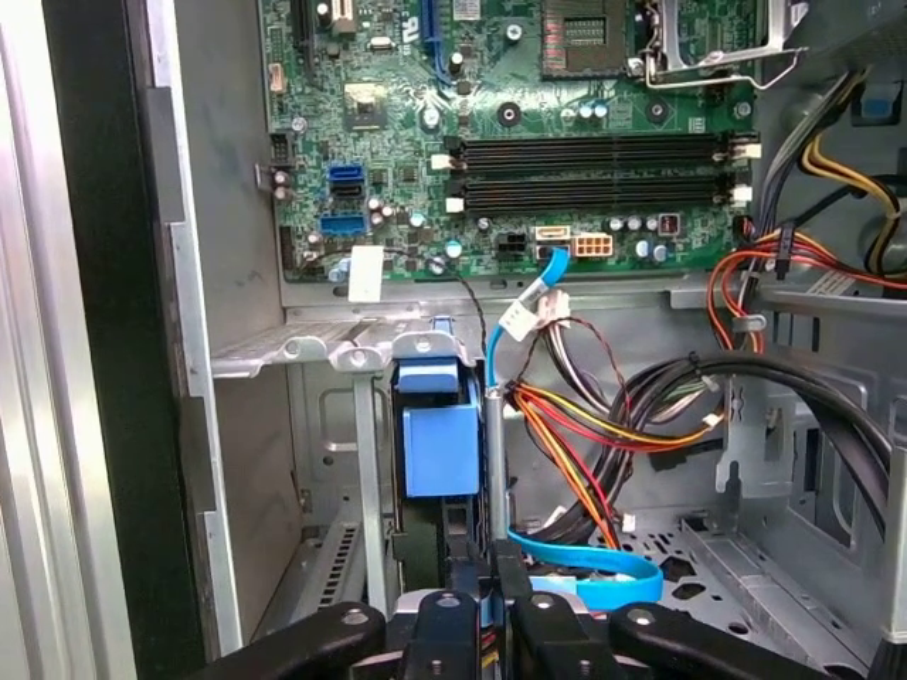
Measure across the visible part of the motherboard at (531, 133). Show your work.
True size ≈ 24.2 cm
Edge pixels: (271, 141), (751, 128)
Size in the image = √((751 − 271)² + (141 − 128)²) = 480 px
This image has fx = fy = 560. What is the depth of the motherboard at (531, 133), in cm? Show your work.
Depth = focal length × true size / size in the image = 560 × 24.2 / 480 = 28.2 cm
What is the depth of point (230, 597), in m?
0.15
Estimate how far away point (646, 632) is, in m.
0.10
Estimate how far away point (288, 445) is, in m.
0.30
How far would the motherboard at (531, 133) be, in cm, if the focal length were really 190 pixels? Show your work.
Depth = focal length × true size / size in the image = 190 × 24.2 / 480 = 9.6 cm
